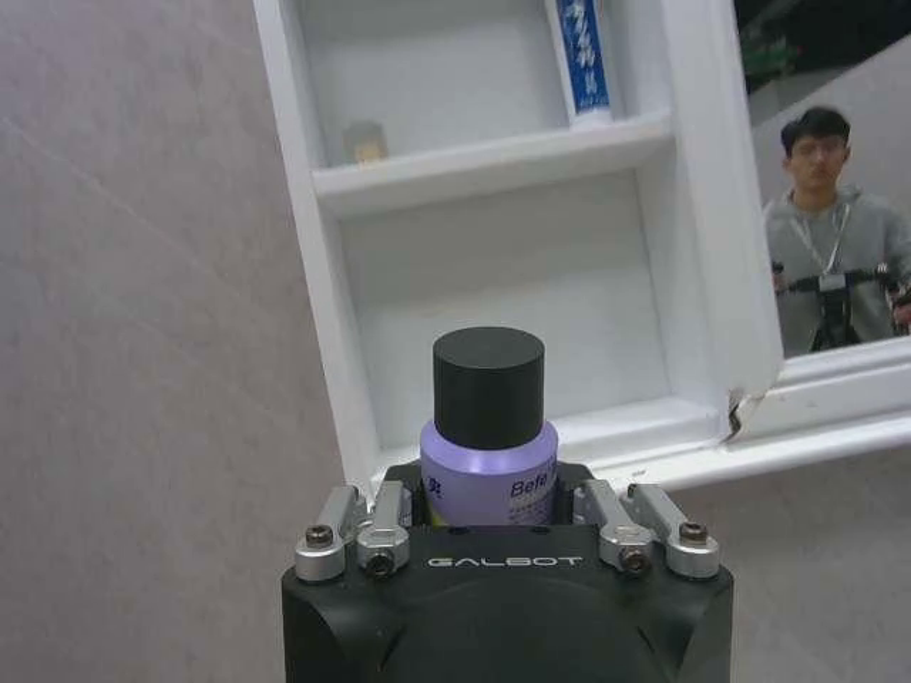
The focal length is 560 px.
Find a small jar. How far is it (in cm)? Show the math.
Pixel: (365, 138)
Edges: (341, 145), (385, 138)
Size in the image = √((385 − 341)² + (145 − 138)²) = 45 px
Physical size ≈ 3.4 cm
Distance from the camera = focal length × physical size ÷ size in the image = 560 × 3.4 ÷ 45 = 42.3 cm
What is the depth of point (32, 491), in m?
0.49
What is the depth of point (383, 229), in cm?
47.9
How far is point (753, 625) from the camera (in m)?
0.52
